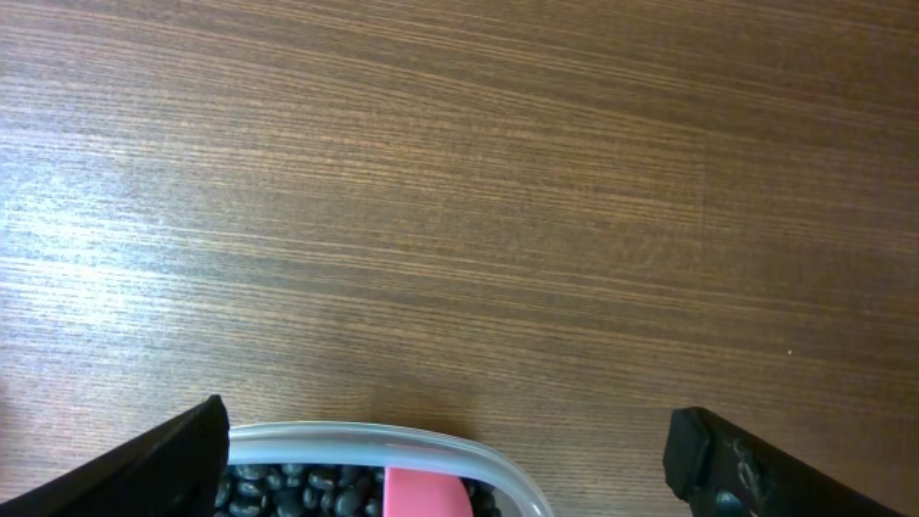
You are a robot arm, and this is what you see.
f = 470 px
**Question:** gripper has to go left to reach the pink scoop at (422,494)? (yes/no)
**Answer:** yes

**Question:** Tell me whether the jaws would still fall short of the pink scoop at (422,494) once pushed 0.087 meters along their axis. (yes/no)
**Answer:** no

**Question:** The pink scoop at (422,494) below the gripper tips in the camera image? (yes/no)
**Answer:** yes

